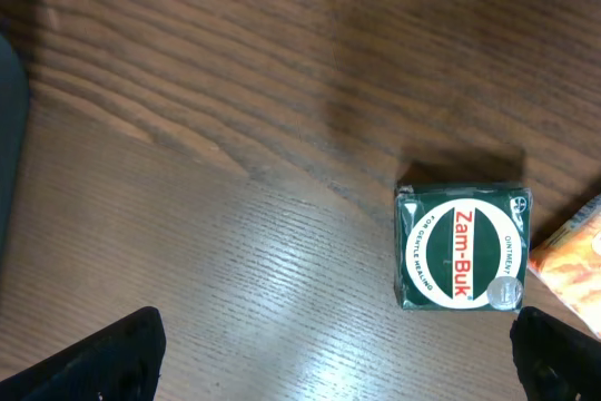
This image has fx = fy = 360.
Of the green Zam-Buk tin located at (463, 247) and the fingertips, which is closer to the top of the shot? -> The green Zam-Buk tin located at (463, 247) is closer to the top edge than the fingertips.
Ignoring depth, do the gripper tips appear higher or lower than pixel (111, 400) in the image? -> In the image, the gripper tips appear higher than pixel (111, 400).
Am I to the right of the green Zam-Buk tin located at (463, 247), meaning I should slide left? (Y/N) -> N.
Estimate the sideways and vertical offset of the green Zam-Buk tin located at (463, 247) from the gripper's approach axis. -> Shift 6.3 cm to the right and 2.4 cm down.
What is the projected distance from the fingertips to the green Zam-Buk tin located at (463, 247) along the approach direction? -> About 7.6 cm along the axis.
